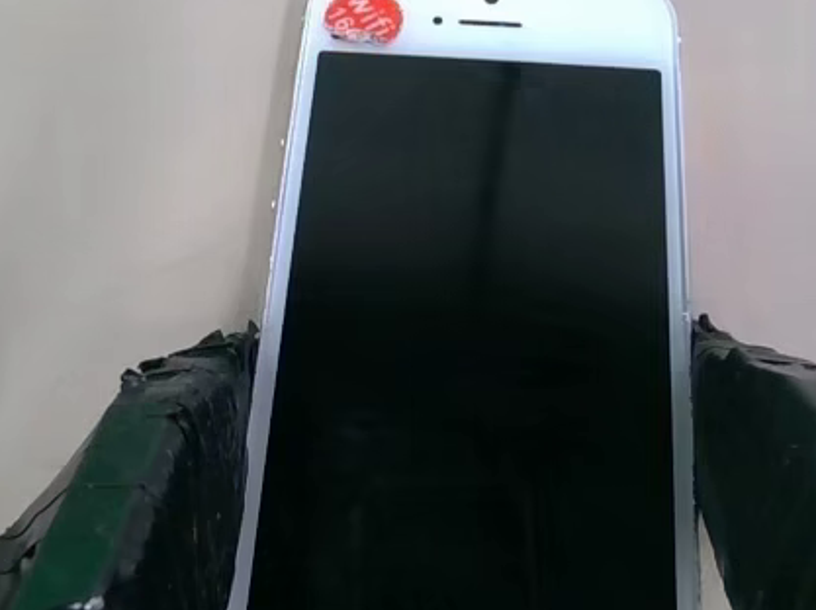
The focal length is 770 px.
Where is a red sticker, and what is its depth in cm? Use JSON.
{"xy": [359, 12], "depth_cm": 11.7}
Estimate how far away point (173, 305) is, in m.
0.112
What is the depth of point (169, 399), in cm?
7.4
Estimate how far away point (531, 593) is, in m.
0.089
